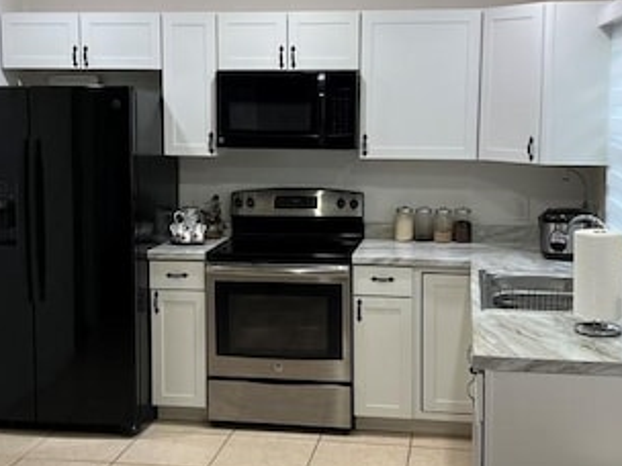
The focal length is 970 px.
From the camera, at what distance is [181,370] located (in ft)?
16.0

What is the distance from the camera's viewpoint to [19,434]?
4.79 metres

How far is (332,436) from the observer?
478cm

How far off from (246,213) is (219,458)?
144 cm

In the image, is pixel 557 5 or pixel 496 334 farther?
pixel 557 5

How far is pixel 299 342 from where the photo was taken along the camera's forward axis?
4.77m

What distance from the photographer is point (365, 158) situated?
5.11 meters

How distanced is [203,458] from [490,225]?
1972 millimetres

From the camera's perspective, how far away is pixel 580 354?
2891 millimetres

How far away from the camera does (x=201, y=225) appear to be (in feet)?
17.0

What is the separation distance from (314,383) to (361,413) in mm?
279

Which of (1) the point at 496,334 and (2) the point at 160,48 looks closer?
(1) the point at 496,334

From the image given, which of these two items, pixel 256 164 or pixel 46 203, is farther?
pixel 256 164

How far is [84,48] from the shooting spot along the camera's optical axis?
16.7 feet

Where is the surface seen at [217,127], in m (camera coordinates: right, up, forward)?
(-0.49, 0.55, 5.01)

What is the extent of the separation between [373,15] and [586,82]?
1106mm

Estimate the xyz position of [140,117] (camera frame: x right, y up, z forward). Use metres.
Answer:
(-0.83, 0.56, 4.65)

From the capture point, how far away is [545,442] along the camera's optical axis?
9.50 feet

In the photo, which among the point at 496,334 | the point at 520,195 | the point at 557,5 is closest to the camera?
the point at 496,334

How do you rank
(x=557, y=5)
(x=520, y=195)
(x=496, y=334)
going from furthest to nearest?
1. (x=520, y=195)
2. (x=557, y=5)
3. (x=496, y=334)

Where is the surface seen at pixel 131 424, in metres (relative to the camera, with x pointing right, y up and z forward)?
(-0.88, -0.93, 4.73)

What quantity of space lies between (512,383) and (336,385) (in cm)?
197

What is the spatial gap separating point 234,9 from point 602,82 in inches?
78.6
